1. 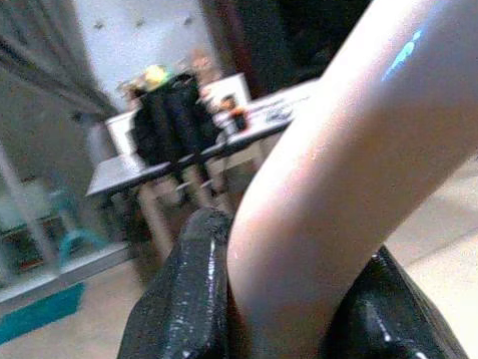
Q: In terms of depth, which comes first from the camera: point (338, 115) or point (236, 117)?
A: point (338, 115)
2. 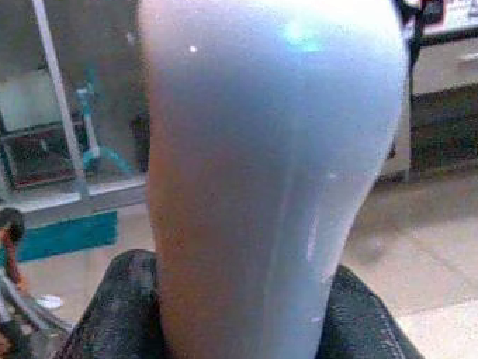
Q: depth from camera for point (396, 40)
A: approx. 6.5 cm
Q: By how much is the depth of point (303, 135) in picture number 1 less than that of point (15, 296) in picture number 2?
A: 107.9 cm
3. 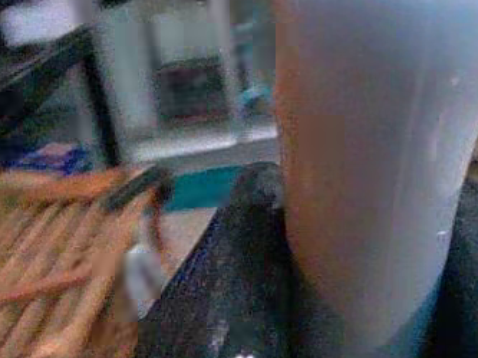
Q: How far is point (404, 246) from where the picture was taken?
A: approx. 5.9 cm
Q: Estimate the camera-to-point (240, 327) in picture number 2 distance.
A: approx. 6.0 cm
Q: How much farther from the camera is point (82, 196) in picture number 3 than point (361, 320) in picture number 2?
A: 100.5 cm
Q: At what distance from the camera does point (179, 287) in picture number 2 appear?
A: approx. 6.1 cm
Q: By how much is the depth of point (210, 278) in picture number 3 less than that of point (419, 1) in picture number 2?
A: 132.6 cm
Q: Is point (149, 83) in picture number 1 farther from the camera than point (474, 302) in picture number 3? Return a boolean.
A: true
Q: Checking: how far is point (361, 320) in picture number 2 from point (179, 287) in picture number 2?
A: approx. 2.6 cm
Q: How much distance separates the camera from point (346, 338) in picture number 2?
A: approx. 7.0 cm
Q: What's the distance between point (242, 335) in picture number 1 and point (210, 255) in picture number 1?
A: approx. 1.4 cm
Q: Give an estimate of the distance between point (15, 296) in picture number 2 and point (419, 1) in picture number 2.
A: approx. 111.5 cm
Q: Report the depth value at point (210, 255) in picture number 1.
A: approx. 6.9 cm
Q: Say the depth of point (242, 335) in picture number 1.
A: approx. 6.8 cm
